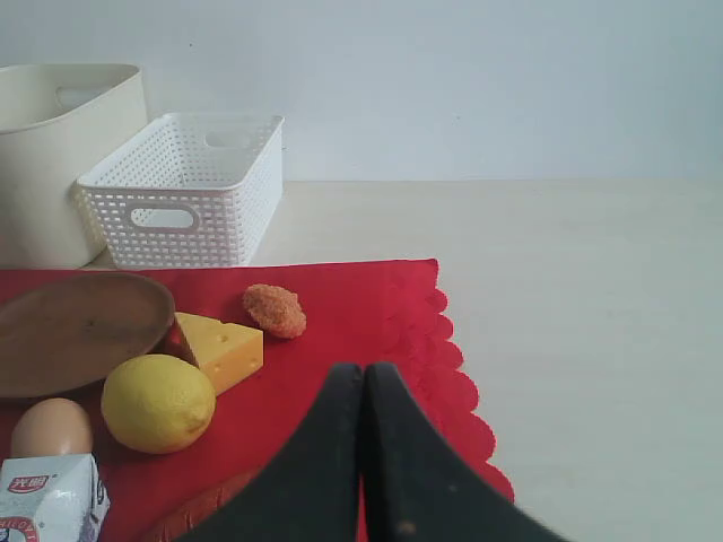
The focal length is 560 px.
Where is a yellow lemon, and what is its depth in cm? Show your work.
Pixel: (159, 401)
Edges: (102, 404), (215, 404)
Apparent span = 215 - 102 = 113 px
Actual span ~ 6.3 cm
Distance = focal length * actual span / apparent span = 560 * 6.3 / 113 = 31.2 cm
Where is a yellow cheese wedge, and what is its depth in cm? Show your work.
Pixel: (227, 350)
Edges: (192, 357), (242, 325)
Apparent span = sqrt((242 - 192)**2 + (357 - 325)**2) = 59 px
Actual span ~ 4.1 cm
Distance = focal length * actual span / apparent span = 560 * 4.1 / 59 = 38.9 cm
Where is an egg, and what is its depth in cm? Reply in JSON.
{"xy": [53, 428], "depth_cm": 31.2}
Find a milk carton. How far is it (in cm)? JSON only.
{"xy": [53, 499], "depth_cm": 26.0}
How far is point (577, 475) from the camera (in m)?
0.324
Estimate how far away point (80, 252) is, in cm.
51.7
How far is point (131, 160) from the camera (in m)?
0.564
